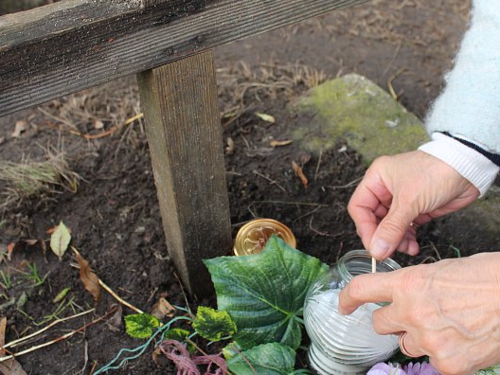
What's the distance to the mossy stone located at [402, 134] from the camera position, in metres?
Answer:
1.191 m
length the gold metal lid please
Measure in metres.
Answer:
0.063 m
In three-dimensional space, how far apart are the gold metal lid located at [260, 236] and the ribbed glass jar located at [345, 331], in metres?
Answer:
0.205 m
